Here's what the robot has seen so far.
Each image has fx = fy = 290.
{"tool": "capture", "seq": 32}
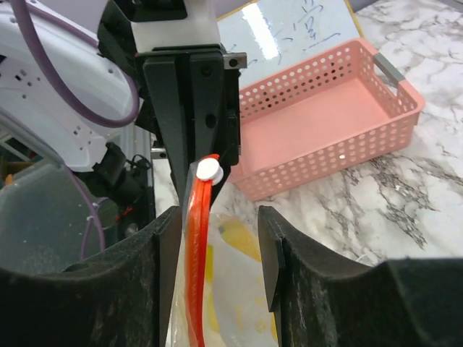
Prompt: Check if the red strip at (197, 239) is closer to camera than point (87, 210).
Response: Yes

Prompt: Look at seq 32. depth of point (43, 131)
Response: I'd estimate 41.4cm.

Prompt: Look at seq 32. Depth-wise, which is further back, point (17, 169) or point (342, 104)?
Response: That would be point (17, 169).

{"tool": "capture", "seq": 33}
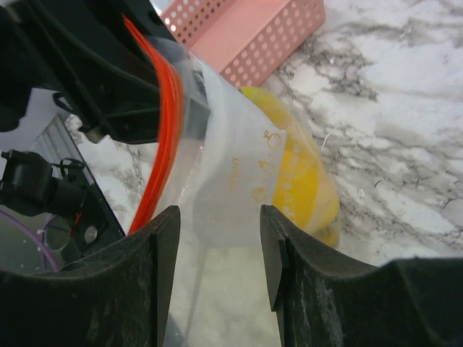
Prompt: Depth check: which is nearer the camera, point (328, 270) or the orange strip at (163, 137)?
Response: Point (328, 270) is nearer the lens.

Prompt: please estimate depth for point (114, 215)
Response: Close to 48.8cm.

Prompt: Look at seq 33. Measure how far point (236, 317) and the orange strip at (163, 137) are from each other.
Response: About 26.9cm, straight-line.

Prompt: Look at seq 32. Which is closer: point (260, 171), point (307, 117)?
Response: Looks like point (260, 171).

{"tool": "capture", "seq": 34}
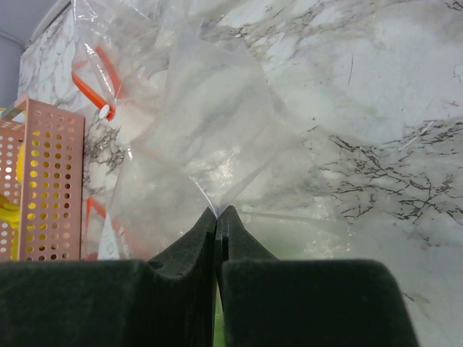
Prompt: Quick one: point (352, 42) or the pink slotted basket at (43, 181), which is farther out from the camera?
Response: The pink slotted basket at (43, 181) lies farther out.

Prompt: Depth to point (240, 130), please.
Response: I'd estimate 25.8cm.

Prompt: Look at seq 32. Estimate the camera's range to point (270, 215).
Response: Point (270, 215) sits about 12.3cm away.

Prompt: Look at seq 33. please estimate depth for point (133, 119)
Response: Maybe 19.5cm.

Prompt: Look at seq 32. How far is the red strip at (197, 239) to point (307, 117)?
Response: approx 44.4cm

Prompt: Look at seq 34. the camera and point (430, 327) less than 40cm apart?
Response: Yes

